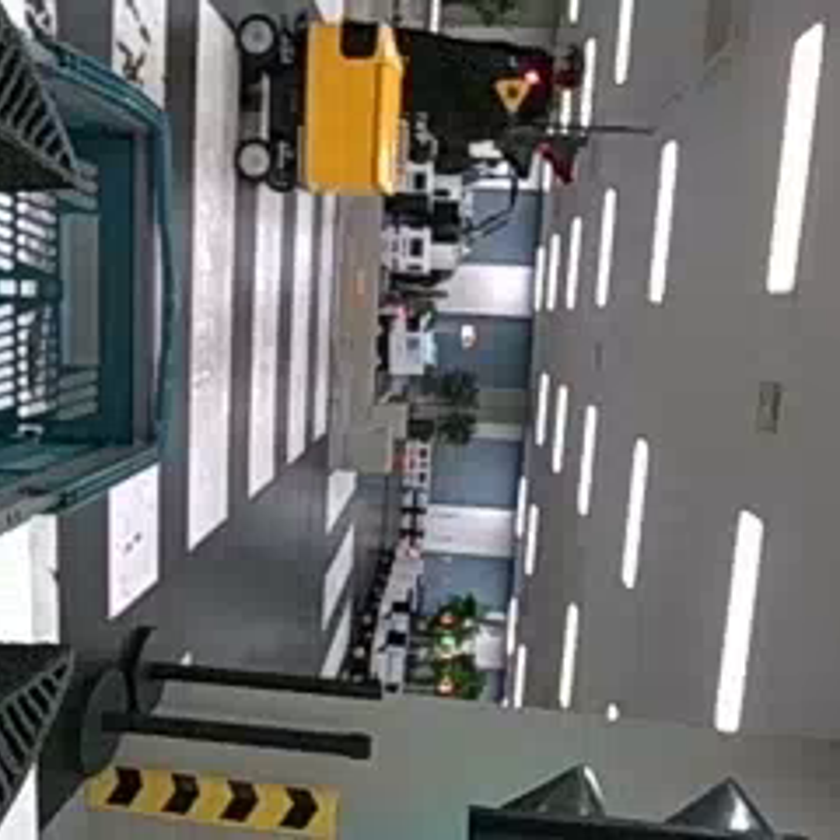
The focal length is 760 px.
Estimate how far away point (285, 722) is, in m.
2.95
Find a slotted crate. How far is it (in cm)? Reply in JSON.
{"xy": [40, 372], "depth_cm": 45.1}
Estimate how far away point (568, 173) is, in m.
6.17
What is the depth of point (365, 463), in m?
6.72
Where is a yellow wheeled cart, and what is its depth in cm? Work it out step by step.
Position in the image: (323, 68)
Opposite edges: (267, 103), (400, 109)
Size in pixels = √((400 − 267)² + (109 − 103)²) = 133 px
True size ≈ 61.7 cm
Depth = focal length × true size ÷ size in pixels = 760 × 61.7 ÷ 133 = 352.6 cm
